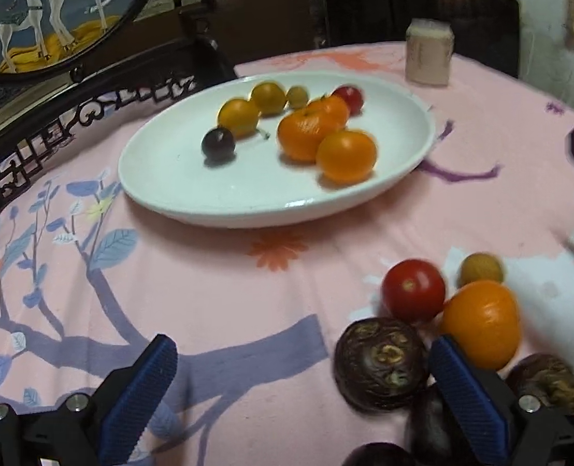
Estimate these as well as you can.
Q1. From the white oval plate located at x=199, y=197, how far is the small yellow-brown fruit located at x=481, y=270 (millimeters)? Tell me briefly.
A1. Just about 182 mm.

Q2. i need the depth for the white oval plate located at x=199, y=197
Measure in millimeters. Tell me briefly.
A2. I'd estimate 218 mm.

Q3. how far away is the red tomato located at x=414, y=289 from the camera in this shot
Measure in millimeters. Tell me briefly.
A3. About 122 mm from the camera.

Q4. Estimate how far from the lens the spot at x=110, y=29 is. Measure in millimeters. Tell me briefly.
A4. 280 mm.

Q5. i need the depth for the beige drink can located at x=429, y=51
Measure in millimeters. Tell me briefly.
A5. About 330 mm from the camera.

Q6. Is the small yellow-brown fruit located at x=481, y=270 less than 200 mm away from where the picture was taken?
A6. yes

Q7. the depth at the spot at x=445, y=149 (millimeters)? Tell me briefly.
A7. Maybe 242 mm.

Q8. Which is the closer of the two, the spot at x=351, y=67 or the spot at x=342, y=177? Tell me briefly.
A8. Pretty sure it's the spot at x=342, y=177.

